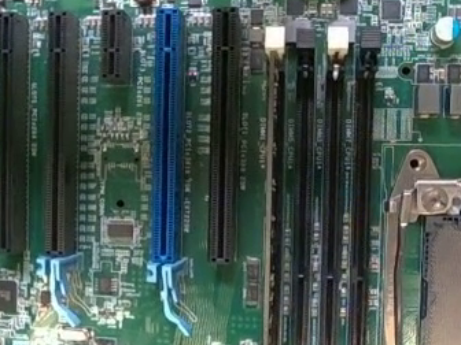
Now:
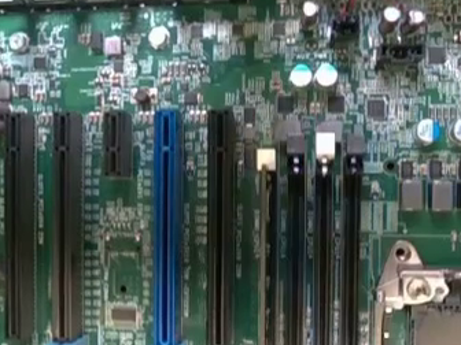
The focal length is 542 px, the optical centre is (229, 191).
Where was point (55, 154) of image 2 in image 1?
[50, 57]
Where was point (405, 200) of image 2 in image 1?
[421, 106]
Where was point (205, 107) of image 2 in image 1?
[209, 9]
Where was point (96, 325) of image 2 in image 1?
[91, 241]
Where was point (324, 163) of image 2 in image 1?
[336, 64]
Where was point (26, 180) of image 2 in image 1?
[19, 85]
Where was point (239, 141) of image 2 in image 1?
[245, 45]
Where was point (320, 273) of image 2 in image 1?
[329, 183]
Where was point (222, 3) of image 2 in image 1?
out of view
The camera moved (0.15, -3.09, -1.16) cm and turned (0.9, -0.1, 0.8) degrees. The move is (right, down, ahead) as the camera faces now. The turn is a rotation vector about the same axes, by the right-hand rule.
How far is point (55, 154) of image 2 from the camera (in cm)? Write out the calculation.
Match in image 1: (50, 57)
Lens distortion: small
With the camera's turn undone = (50, 57) rotated by (-0.9, 0.1, -0.8) degrees = (50, 69)
Disparity in y = 69 - 154 = -85 px
Pixels from centre = 69 - 191 = -122 px
Depth = (focal length * move down - pixels from centre * move ahead) / disparity = (542 * (-3.09) - (-122) * (-1.16)) / (-85) = (-1674.78 - 141.52) / (-85) = -1816.3 / (-85) = 21.4 cm
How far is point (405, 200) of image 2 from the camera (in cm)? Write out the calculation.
Match in image 1: (421, 106)
Lens distortion: small
With the camera's turn undone = (421, 106) rotated by (-0.9, 0.1, -0.8) degrees = (420, 112)
Disparity in y = 112 - 200 = -88 px
Pixels from centre = 112 - 191 = -79 px
Depth = (focal length * move down - pixels from centre * move ahead) / disparity = (542 * (-3.09) - (-79) * (-1.16)) / (-88) = (-1674.78 - 91.64) / (-88) = -1766.42 / (-88) = 20.1 cm
